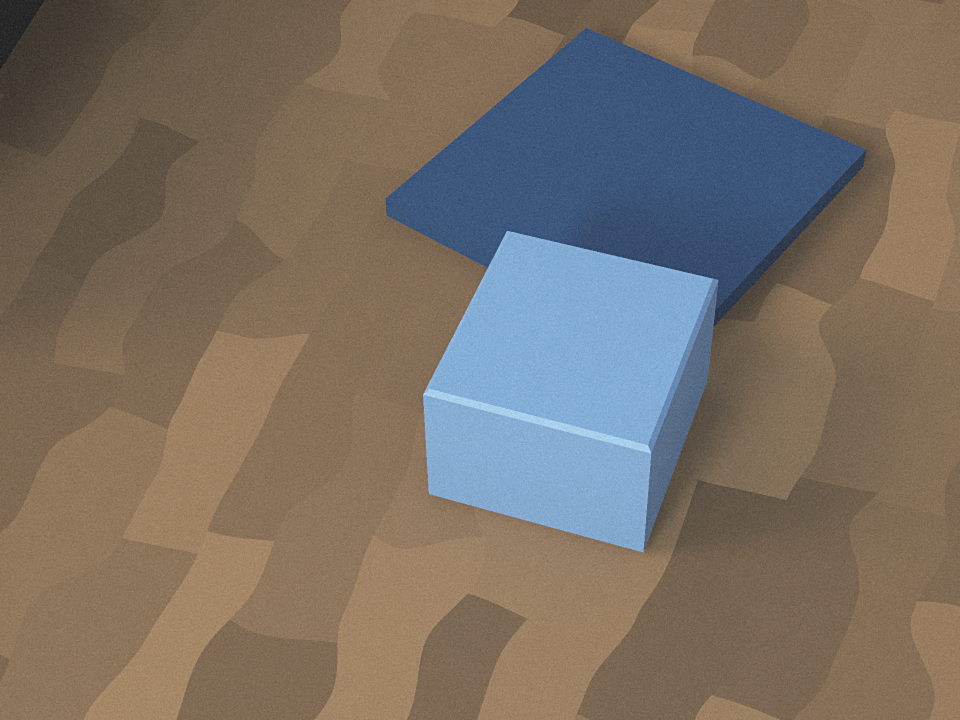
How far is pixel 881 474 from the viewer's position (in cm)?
41.5

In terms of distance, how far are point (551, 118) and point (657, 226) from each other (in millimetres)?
50

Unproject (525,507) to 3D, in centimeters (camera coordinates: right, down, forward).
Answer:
(1.0, 3.2, 40.3)

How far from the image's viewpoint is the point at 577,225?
18.30 inches

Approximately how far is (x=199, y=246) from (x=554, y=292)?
0.110 m

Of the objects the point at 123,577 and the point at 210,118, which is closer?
the point at 123,577

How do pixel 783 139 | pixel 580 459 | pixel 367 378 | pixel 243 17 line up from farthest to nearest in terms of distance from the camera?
1. pixel 243 17
2. pixel 783 139
3. pixel 367 378
4. pixel 580 459

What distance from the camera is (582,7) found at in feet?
1.765

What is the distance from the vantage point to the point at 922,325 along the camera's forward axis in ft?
1.467

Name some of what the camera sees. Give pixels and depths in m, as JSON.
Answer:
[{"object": "tile", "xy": [631, 170], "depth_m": 0.479}]

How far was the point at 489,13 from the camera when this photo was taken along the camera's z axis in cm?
53.7

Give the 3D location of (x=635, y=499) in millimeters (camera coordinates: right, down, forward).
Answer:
(33, 29, 388)

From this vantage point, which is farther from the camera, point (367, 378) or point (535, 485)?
point (367, 378)

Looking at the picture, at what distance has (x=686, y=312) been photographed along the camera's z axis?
40.2cm

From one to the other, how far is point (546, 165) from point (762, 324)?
2.92 inches

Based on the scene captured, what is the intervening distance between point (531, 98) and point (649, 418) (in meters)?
0.147

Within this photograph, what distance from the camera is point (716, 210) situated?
46.8 cm

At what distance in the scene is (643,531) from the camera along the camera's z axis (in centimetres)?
39.5
